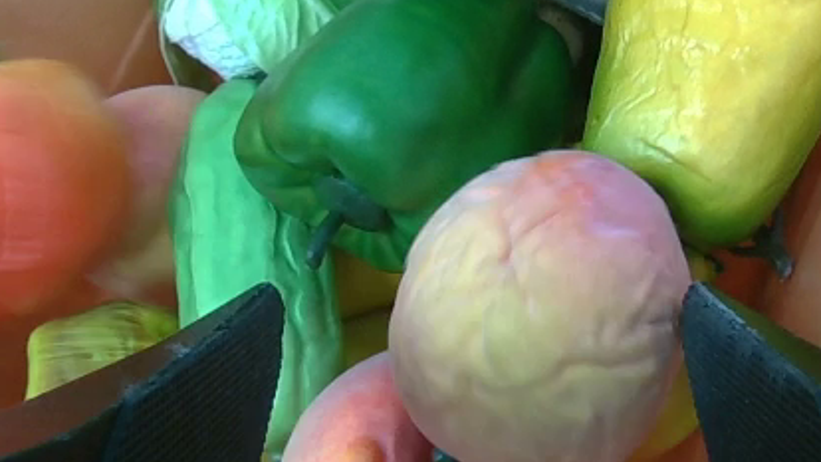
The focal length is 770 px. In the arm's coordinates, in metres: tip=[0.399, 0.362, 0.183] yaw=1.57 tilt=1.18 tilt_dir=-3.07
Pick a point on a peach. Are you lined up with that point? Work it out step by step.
Peach: pixel (538, 310)
Spot straight below the gripper: (483, 311)
Offset right in the image ≈ 0.011 m
Offset up in the image ≈ -0.002 m
Image right, in the arm's axes = (cos(yaw), sin(yaw)) = (cos(1.57), sin(1.57)) = (0.001, 1.000)
Image up, in the arm's axes = (-sin(yaw), cos(yaw)) = (-1.000, 0.001)
Move = offset right * image right + offset up * image up = 0.011 * (0.001, 1.000) + (-0.002) * (-1.000, 0.001) = (0.002, 0.011) m
Target = tip + move = (0.399, 0.362) + (0.002, 0.011) = (0.401, 0.373) m
Length of the move = sqrt(0.002^2 + 0.011^2) = 0.011 m
Lined up (within 0.02 m)? 0.011 < 0.02, so yes
